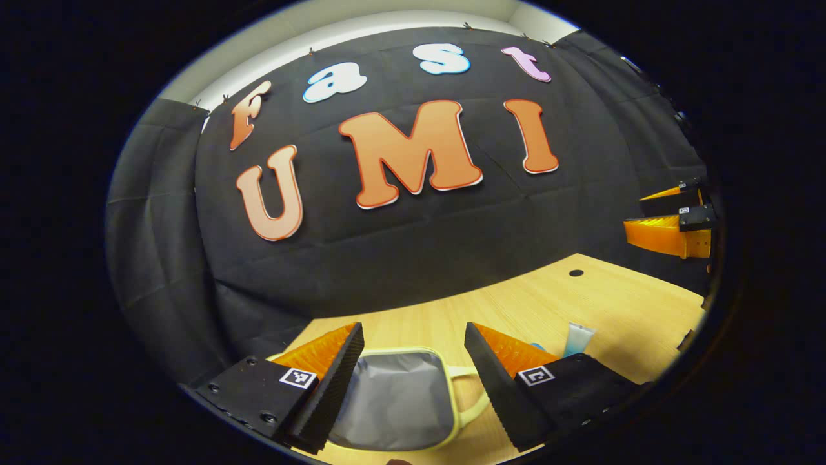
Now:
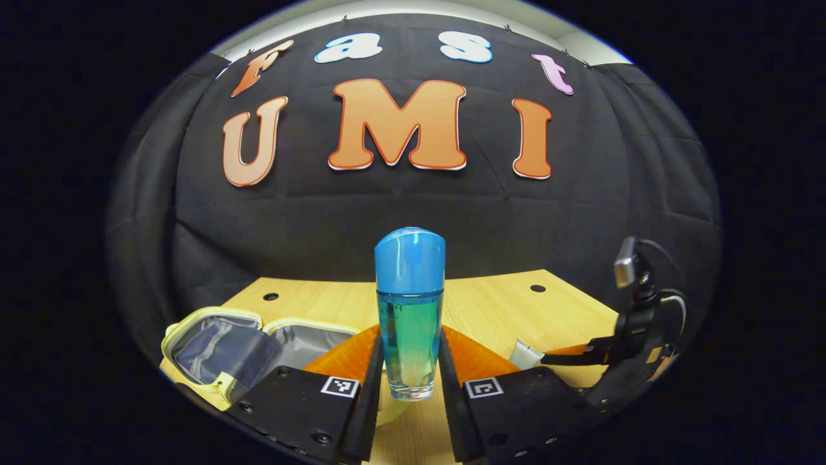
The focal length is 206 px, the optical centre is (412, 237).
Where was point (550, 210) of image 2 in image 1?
[567, 198]
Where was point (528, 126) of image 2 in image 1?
[525, 124]
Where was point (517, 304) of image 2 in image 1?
[561, 292]
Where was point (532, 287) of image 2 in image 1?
[570, 273]
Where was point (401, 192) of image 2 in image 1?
[431, 216]
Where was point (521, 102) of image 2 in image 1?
[511, 103]
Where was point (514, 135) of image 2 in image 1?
[516, 137]
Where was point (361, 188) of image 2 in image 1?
[394, 221]
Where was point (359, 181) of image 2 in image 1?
[390, 214]
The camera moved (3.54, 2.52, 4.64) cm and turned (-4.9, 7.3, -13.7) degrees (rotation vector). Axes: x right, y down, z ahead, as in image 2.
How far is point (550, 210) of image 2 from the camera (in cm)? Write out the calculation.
Same point in image 1: (567, 198)
Lens distortion: too large to triangulate
Depth ~ 63.1 cm
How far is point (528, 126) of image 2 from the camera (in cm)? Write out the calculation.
Same point in image 1: (525, 124)
Lens distortion: too large to triangulate
Depth ~ 51.4 cm
